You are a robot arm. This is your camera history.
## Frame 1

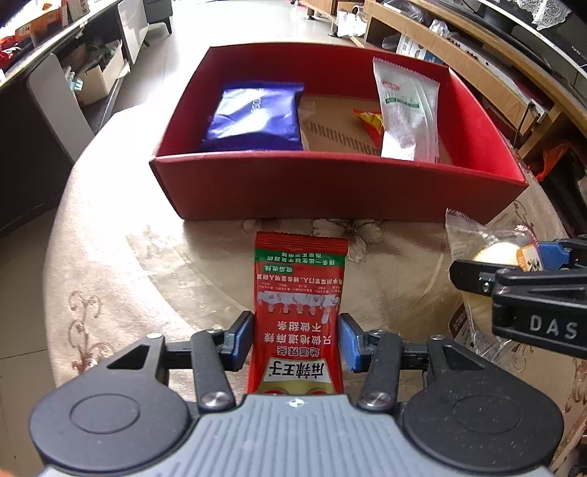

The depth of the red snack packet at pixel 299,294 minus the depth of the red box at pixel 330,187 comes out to -2.3 cm.
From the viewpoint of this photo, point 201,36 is 99.5 cm away.
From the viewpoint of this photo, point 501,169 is 18.2 cm away.
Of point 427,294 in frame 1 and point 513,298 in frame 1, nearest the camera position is point 513,298 in frame 1.
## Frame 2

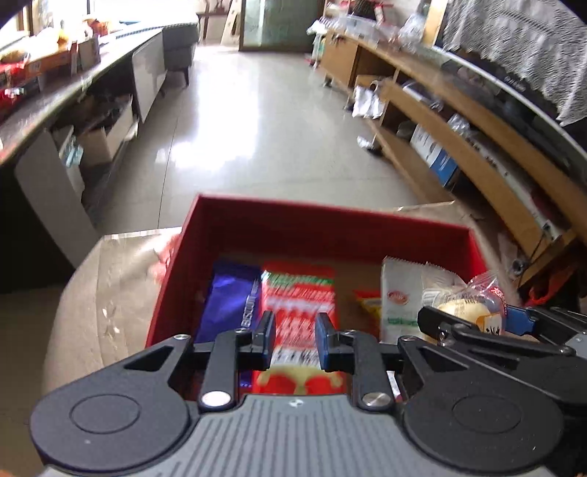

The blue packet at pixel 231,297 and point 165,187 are 65.6 cm apart.
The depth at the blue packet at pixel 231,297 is 20.1 cm.
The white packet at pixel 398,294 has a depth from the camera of 19.2 cm.
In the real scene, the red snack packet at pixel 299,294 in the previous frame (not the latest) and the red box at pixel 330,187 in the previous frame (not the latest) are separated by 7.1 cm, point to point.
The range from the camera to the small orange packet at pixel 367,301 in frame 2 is 24.3 cm.
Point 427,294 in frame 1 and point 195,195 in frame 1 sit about 18.1 cm from each other.
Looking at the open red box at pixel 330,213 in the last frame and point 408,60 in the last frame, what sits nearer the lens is the open red box at pixel 330,213 in the last frame.
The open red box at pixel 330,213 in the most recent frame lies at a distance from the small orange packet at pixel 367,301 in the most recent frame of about 8.7 cm.
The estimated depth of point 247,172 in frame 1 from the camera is 15.4 cm.
